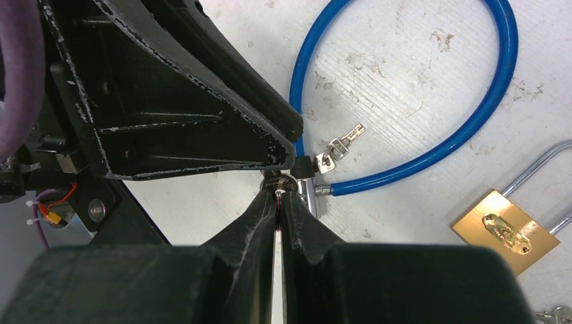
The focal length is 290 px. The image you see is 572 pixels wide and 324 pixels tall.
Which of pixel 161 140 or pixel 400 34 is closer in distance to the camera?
pixel 161 140

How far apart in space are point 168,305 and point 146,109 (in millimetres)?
109

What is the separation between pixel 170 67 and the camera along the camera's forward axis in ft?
0.348

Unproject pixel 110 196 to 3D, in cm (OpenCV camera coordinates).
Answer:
(-22.6, 4.5, 37.8)

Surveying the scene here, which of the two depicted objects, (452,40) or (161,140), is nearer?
(161,140)

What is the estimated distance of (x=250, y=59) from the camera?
12.51 inches

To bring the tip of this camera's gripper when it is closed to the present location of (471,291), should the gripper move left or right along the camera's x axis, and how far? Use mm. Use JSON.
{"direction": "right", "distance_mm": 23}

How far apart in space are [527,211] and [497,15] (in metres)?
0.159

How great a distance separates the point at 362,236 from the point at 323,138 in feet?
0.330

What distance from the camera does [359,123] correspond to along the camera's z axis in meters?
0.277

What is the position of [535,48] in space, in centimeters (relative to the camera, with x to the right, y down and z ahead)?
(20.0, -8.9, 22.9)

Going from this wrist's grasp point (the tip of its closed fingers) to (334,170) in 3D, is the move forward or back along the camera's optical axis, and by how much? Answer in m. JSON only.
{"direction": "forward", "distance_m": 0.136}

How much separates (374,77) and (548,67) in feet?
0.430

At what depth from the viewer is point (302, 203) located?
122mm

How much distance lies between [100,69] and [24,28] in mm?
24

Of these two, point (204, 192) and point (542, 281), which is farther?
point (204, 192)

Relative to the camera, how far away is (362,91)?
27.6 cm

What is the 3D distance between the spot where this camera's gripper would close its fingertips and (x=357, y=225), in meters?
0.153

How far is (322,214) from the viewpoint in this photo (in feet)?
0.949

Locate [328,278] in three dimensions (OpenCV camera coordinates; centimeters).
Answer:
(0.6, 1.6, 3.9)

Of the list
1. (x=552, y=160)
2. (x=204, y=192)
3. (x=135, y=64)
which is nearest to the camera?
(x=135, y=64)

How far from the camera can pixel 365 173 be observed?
275 millimetres

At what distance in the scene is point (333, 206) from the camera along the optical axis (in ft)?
0.936

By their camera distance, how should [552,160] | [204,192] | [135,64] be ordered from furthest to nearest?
[204,192]
[552,160]
[135,64]

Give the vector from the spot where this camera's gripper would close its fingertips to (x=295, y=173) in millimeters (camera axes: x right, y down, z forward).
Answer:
(14, -7, 122)

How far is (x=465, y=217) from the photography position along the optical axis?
23.6 centimetres

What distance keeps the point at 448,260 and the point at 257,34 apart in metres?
0.322
